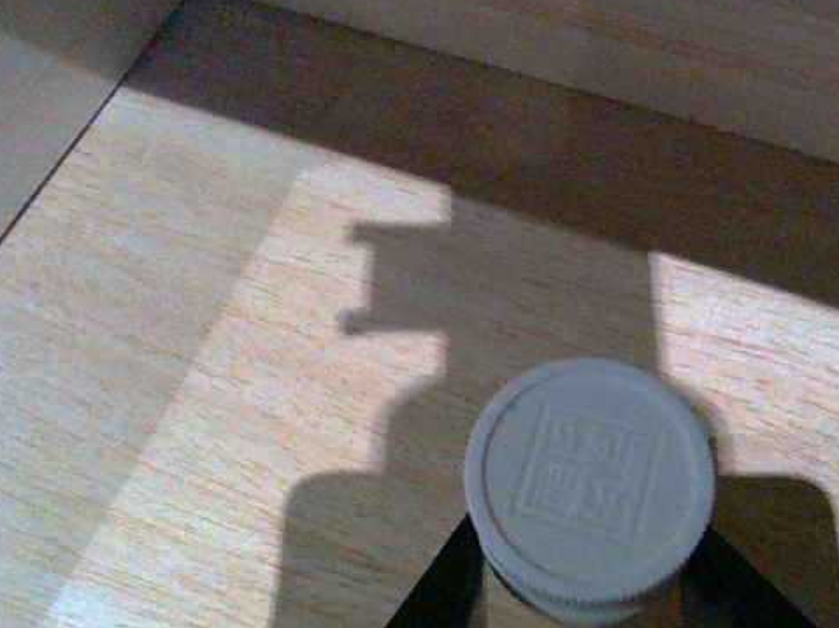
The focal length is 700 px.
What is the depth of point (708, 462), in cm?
8.1
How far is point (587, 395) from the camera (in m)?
0.085
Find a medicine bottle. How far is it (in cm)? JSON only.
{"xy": [590, 488], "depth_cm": 8.0}
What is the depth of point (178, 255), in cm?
15.4
